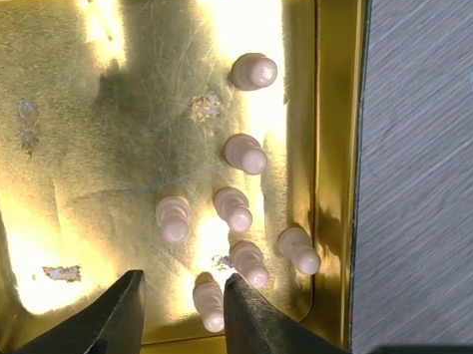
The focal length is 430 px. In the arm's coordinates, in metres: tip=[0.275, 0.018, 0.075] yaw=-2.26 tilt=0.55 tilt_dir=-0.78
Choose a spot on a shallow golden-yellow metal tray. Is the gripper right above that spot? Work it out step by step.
Shallow golden-yellow metal tray: at (47, 108)
Where the gripper would land: (178, 245)
Offset right in the picture: about -0.055 m
Offset up in the picture: about 0.056 m
Picture right, in the arm's axes = (cos(yaw), sin(yaw)) = (cos(-2.26), sin(-2.26)) = (-0.636, -0.772)
Picture up, in the arm's axes = (-sin(yaw), cos(yaw)) = (0.772, -0.636)
Move = offset right * picture right + offset up * picture up = -0.055 * (-0.636, -0.772) + 0.056 * (0.772, -0.636) = (0.078, 0.007) m
Target = tip + move = (0.275, 0.018) + (0.078, 0.007) = (0.353, 0.025) m
Length of the move = sqrt(0.078^2 + 0.007^2) = 0.078 m
Lined up (within 0.02 m)? 0.078 >= 0.02, so no
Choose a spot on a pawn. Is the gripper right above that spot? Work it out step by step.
Pawn: at (296, 249)
Where the gripper would land: (178, 245)
Offset right in the picture: about 0.055 m
Offset up in the picture: about -0.007 m
Picture right, in the arm's axes = (cos(yaw), sin(yaw)) = (cos(-2.26), sin(-2.26)) = (-0.636, -0.772)
Picture up, in the arm's axes = (-sin(yaw), cos(yaw)) = (0.772, -0.636)
Move = offset right * picture right + offset up * picture up = 0.055 * (-0.636, -0.772) + (-0.007) * (0.772, -0.636) = (-0.040, -0.038) m
Target = tip + move = (0.275, 0.018) + (-0.040, -0.038) = (0.235, -0.020) m
Length of the move = sqrt((-0.040)^2 + (-0.038)^2) = 0.055 m
Lined up (within 0.02 m)? 0.055 >= 0.02, so no
